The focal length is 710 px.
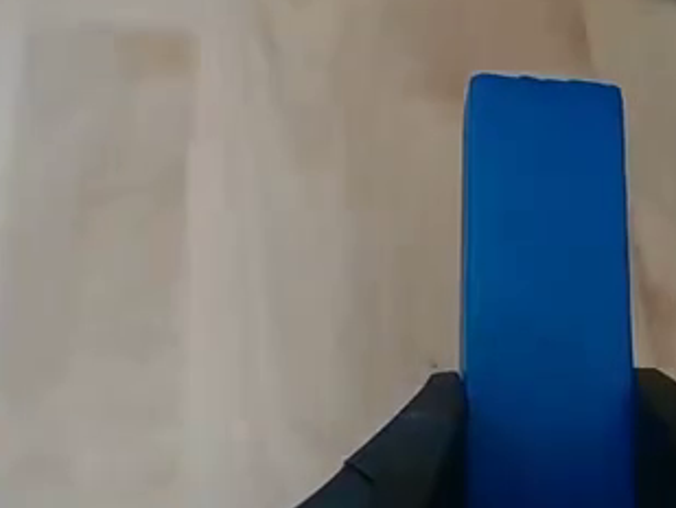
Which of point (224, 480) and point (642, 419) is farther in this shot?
point (224, 480)

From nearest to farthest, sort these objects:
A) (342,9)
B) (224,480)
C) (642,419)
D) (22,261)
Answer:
1. (642,419)
2. (224,480)
3. (22,261)
4. (342,9)

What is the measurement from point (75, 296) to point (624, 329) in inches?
6.17

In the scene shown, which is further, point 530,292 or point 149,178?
point 149,178

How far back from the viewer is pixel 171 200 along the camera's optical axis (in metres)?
0.219

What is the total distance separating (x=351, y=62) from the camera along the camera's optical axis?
0.245 m

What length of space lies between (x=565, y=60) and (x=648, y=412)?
19.9 cm

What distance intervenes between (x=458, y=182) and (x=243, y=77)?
76 mm

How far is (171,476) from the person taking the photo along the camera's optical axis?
187 mm

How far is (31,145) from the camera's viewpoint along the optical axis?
8.78 inches

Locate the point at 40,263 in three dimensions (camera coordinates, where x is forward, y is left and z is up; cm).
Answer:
(20.8, 7.9, -0.3)

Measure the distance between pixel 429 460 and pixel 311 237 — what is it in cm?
14.6

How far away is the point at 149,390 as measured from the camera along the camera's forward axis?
0.642 ft

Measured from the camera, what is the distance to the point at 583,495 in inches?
3.39

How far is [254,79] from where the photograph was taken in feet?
0.782

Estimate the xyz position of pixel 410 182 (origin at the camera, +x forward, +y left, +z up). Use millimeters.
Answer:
(227, -24, 22)

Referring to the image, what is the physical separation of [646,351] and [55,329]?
170mm

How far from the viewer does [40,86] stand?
0.758ft

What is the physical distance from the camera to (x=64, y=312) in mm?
203

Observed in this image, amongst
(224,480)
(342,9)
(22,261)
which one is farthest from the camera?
(342,9)

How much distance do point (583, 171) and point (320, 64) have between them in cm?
15.8

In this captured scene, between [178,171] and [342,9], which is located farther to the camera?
[342,9]

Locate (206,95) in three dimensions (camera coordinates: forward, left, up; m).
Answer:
(0.235, 0.039, 0.049)
